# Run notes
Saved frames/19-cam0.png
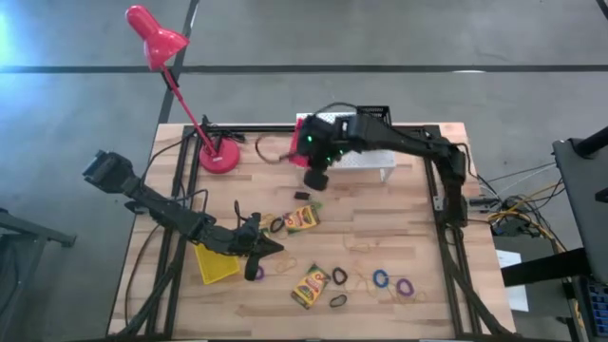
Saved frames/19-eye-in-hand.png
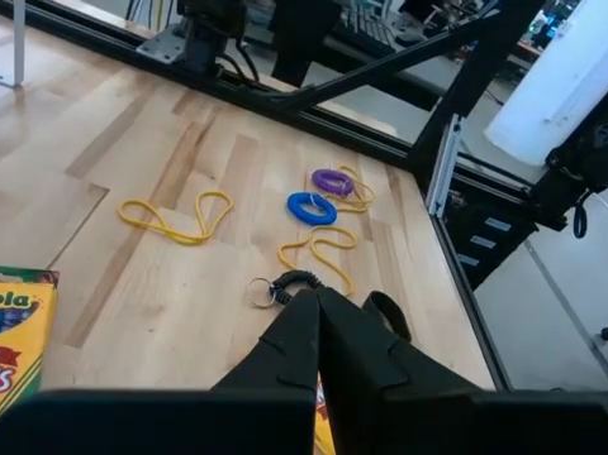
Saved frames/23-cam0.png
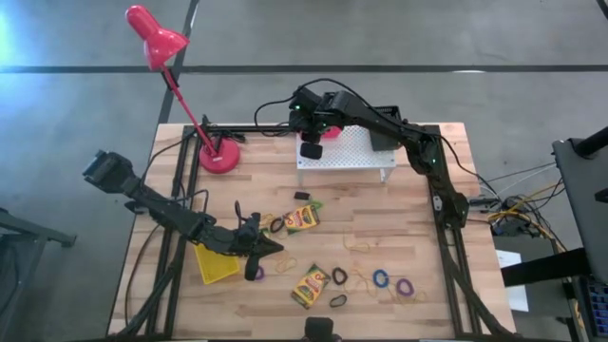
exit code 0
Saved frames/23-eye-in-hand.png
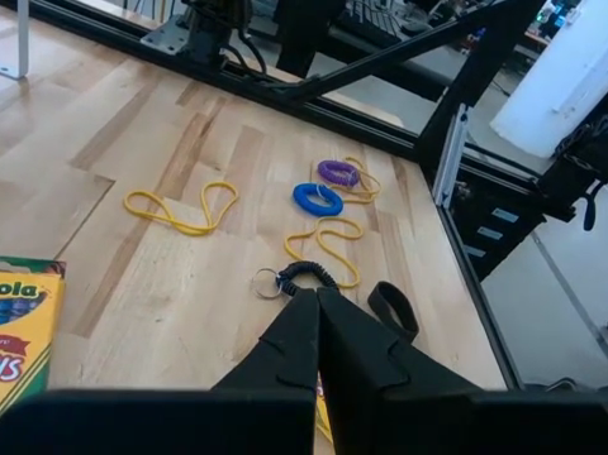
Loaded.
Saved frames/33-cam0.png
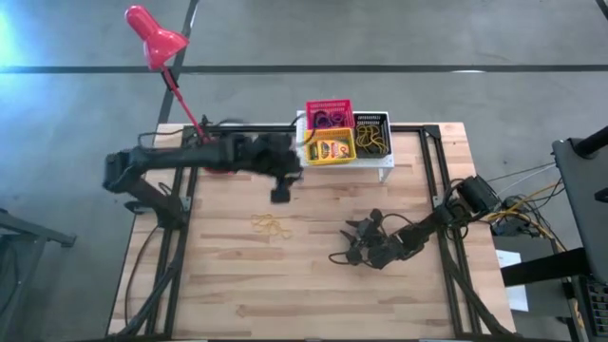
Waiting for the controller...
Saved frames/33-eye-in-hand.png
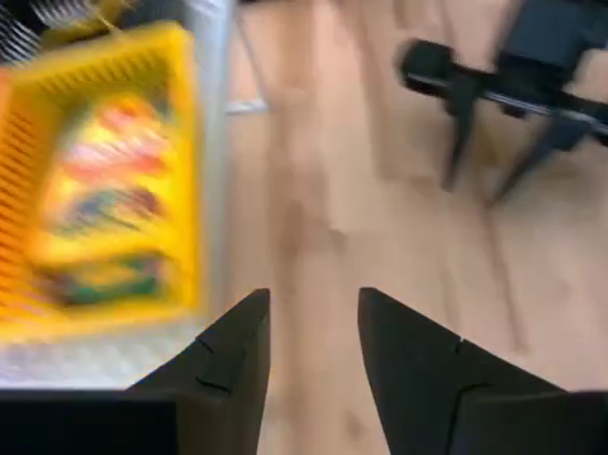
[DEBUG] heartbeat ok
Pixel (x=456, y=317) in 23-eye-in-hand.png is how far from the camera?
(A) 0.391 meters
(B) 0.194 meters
A
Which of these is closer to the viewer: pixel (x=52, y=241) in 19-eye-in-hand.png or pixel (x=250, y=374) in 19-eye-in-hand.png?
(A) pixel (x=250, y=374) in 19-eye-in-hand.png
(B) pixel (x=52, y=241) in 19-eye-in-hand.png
A
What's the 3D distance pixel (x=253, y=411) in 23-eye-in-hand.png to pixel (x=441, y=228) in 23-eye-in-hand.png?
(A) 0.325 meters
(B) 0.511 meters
B
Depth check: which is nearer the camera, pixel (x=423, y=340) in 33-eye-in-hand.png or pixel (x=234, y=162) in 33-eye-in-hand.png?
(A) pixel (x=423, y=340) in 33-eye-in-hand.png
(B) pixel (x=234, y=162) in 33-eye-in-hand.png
A
